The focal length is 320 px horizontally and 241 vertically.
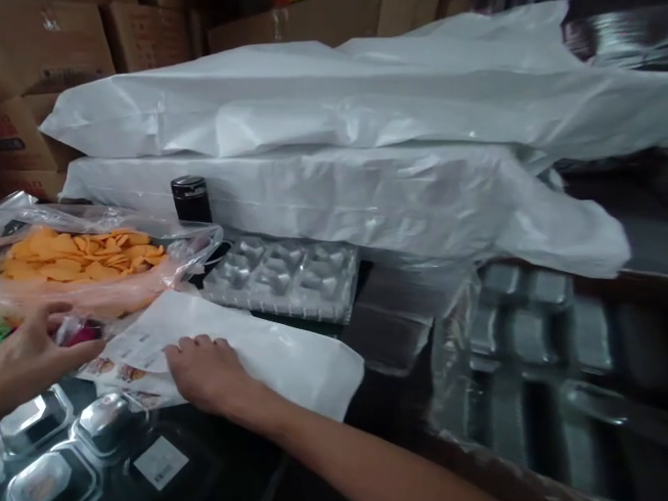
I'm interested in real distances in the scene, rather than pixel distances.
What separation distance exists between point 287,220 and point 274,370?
32.2 centimetres

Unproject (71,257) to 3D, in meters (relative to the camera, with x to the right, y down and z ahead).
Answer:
(-0.491, 0.018, 0.496)

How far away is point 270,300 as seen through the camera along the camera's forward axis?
18.86 inches

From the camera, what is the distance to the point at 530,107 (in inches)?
18.21

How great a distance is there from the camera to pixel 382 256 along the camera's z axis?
0.638 m

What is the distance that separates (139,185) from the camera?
2.075ft

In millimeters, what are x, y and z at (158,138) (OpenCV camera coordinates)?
(-300, -279, 524)

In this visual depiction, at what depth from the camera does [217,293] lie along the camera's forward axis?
19.06 inches

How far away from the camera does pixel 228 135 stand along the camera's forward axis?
1.732ft

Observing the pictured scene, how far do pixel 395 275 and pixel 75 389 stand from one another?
571 mm

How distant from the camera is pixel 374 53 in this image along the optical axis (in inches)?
25.55

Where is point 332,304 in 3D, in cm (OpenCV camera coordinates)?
(-0.3, 9.6, 47.5)

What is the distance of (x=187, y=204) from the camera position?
0.535 meters

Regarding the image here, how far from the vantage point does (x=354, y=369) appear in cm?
44.0

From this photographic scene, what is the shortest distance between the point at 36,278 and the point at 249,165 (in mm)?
428

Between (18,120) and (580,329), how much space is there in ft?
5.208

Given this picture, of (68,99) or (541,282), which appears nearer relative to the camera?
(68,99)

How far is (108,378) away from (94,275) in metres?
0.258

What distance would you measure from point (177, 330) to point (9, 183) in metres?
0.908
